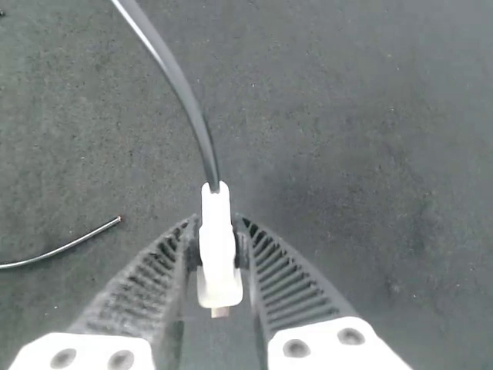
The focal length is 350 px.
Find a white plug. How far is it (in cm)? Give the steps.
Position in the image: (219, 287)
Endpoints: (219, 183), (219, 311)
Apparent span = 311 − 183 = 128 px
Actual span ≈ 4.7 cm
Distance = focal length × actual span ÷ apparent span = 350 × 4.7 ÷ 128 = 12.9 cm
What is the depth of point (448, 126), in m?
0.244
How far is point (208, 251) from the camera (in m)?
0.119
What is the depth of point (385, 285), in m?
0.213
